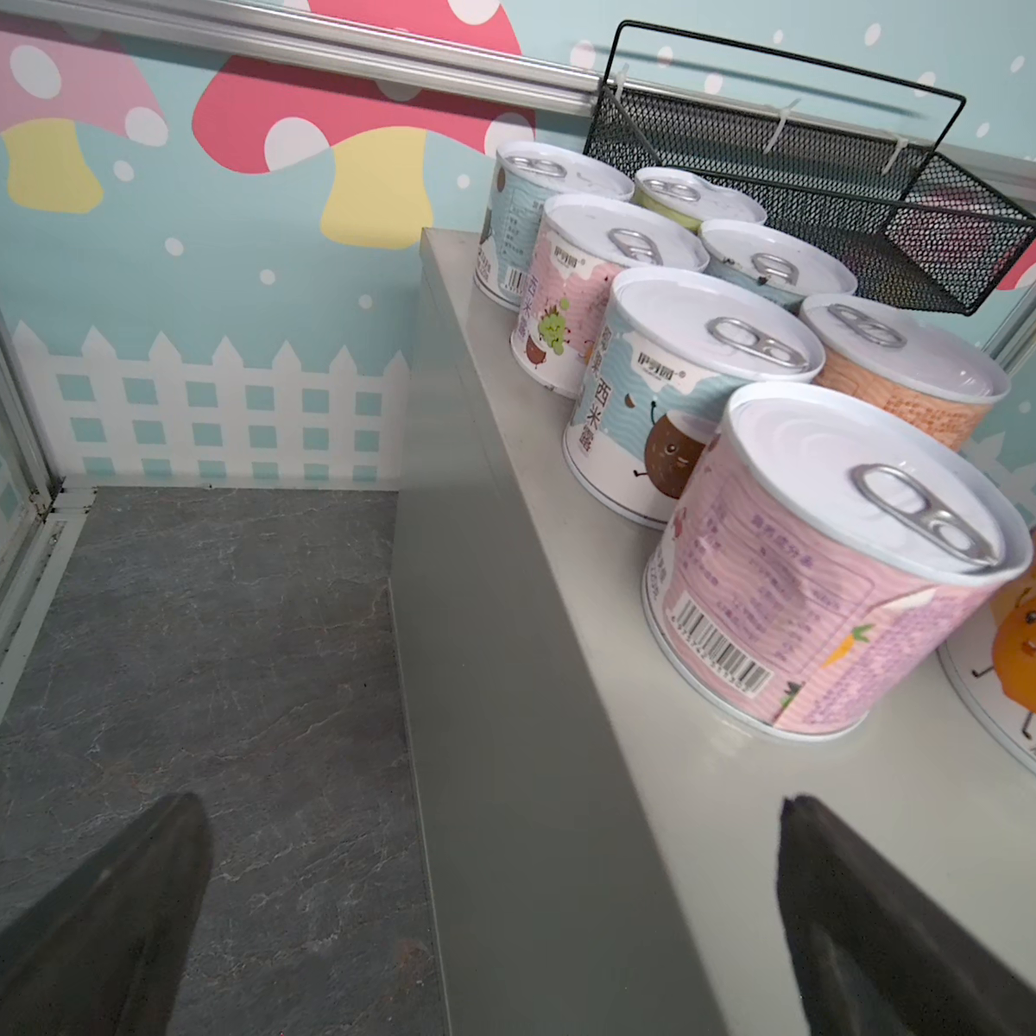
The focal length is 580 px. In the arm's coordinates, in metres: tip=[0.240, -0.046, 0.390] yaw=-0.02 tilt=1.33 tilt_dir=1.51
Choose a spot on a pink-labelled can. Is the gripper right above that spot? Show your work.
Pink-labelled can: pixel (843, 537)
Where the gripper would land: below the picture
Error right in the picture ~ 0.072 m
Error up in the picture ~ 0.048 m
Picture right, in the arm's axes = (cos(yaw), sin(yaw)) = (cos(-0.02), sin(-0.02)) = (1.000, -0.020)
Picture up, in the arm's axes = (-sin(yaw), cos(yaw)) = (0.020, 1.000)
Move = error right * picture right + error up * picture up = 0.072 * (1.000, -0.020) + 0.048 * (0.020, 1.000) = (0.073, 0.047) m
Goal = tip + move = (0.240, -0.046) + (0.073, 0.047) = (0.313, 0.001) m
Distance to move = sqrt(0.073**2 + 0.047**2) = 0.087 m
Lined up (within 0.02 m)? 0.087 >= 0.02, so no
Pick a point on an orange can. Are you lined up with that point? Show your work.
Orange can: pixel (912, 369)
Where the gripper would land: below the picture
Error right in the picture ~ 0.149 m
Error up in the picture ~ 0.142 m
Picture right, in the arm's axes = (cos(yaw), sin(yaw)) = (cos(-0.02), sin(-0.02)) = (1.000, -0.020)
Picture up, in the arm's axes = (-sin(yaw), cos(yaw)) = (0.020, 1.000)
Move = error right * picture right + error up * picture up = 0.149 * (1.000, -0.020) + 0.142 * (0.020, 1.000) = (0.152, 0.139) m
Goal = tip + move = (0.240, -0.046) + (0.152, 0.139) = (0.392, 0.093) m
Distance to move = sqrt(0.152**2 + 0.139**2) = 0.206 m
Lined up (within 0.02 m)? 0.206 >= 0.02, so no
